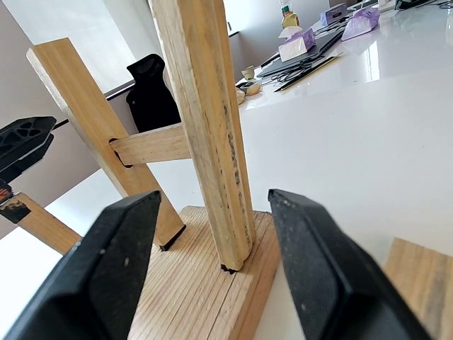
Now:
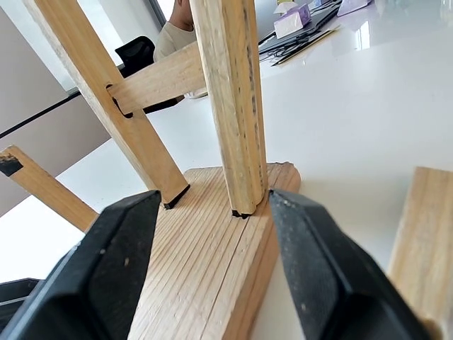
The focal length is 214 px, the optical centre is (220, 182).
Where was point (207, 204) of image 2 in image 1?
[199, 251]
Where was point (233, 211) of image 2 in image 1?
[222, 265]
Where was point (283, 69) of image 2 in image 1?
[285, 95]
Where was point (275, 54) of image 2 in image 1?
[279, 79]
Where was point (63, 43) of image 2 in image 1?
[69, 105]
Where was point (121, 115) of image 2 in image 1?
[122, 166]
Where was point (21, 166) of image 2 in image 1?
[29, 211]
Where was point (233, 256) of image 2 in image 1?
[217, 316]
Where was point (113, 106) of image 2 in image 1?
[115, 158]
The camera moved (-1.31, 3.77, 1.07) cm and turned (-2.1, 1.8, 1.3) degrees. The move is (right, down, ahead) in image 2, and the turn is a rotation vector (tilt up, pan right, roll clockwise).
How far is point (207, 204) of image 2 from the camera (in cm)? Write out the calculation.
In image 1: (199, 251)
Lens distortion: small
Without the rotation = (199, 251) rotated by (2.1, -1.8, -1.3) degrees = (194, 243)
Parallax in y = 243 - 204 = 39 px
Pixels from centre = 243 - 182 = 61 px
Depth = (focal length * move down - pixels from centre * move ahead) / parallax = (214 * 3.77 - 61 * 1.07) / 39 = (806.78 - 65.27) / 39 = 741.51 / 39 = 19.0 cm
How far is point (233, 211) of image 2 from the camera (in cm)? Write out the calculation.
In image 1: (222, 265)
Lens distortion: small
Without the rotation = (222, 265) rotated by (2.1, -1.8, -1.3) degrees = (217, 256)
Parallax in y = 256 - 211 = 45 px
Pixels from centre = 256 - 182 = 74 px
Depth = (focal length * move down - pixels from centre * move ahead) / parallax = (214 * 3.77 - 74 * 1.07) / 45 = (806.78 - 79.18) / 45 = 727.6 / 45 = 16.2 cm
